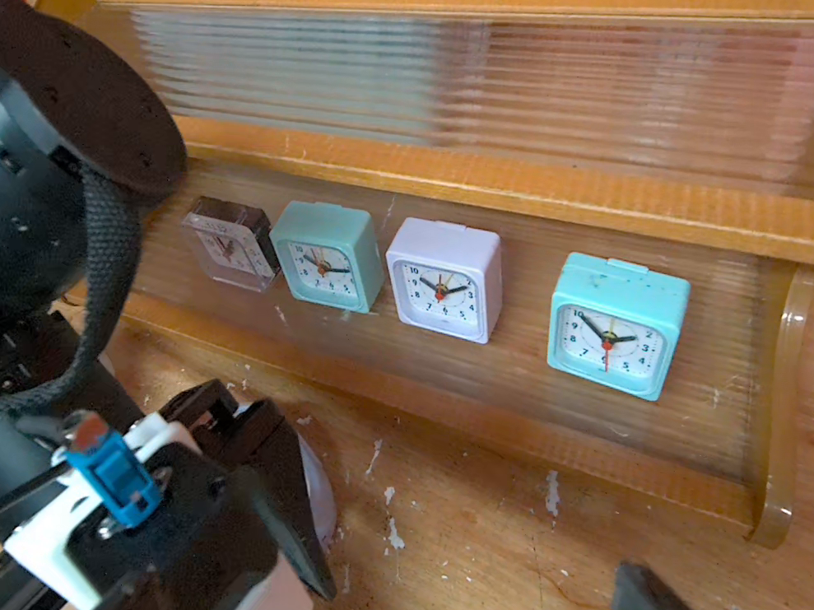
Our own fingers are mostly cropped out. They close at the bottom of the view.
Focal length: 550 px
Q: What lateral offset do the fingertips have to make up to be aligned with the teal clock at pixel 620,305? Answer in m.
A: right: 0.112 m
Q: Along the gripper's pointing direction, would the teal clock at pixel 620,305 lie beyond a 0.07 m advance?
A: yep
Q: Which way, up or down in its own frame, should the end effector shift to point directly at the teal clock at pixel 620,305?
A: down
